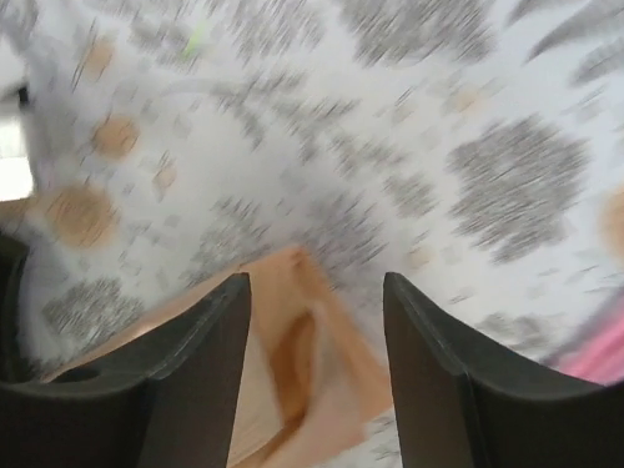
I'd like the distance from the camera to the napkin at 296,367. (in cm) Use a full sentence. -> From where the picture was taken, the napkin at 296,367 is about 18.2 centimetres away.
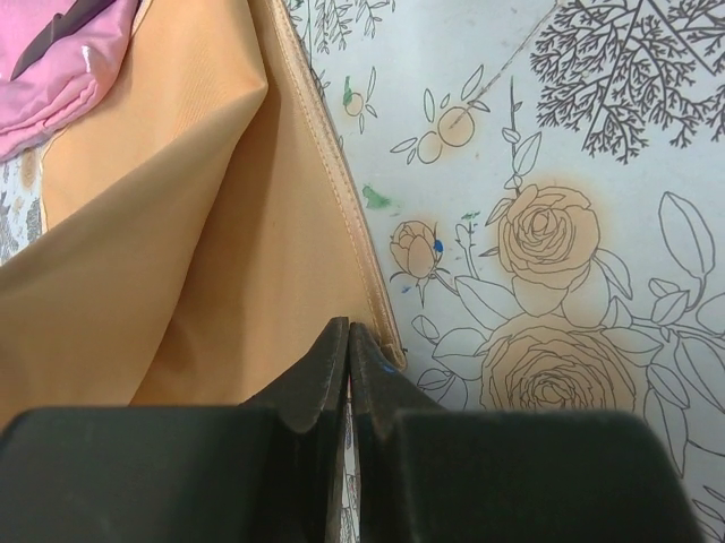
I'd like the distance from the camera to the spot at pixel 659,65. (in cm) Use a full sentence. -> From where the picture was taken, the spot at pixel 659,65 is about 10.2 centimetres away.
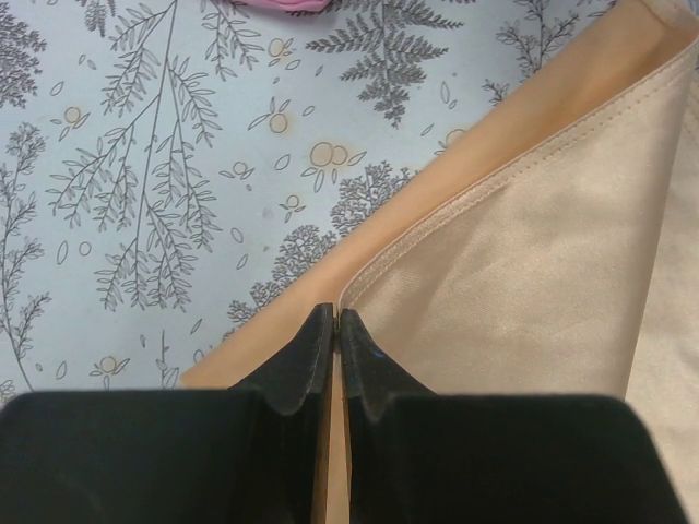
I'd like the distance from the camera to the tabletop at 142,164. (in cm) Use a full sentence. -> From where the picture was taken, the tabletop at 142,164 is about 19.5 centimetres away.
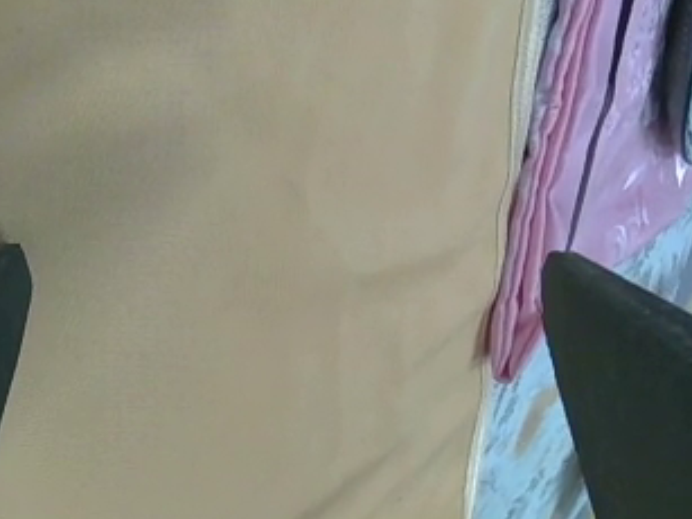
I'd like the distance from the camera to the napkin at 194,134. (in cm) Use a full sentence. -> From where the picture was taken, the napkin at 194,134 is about 17.7 centimetres away.
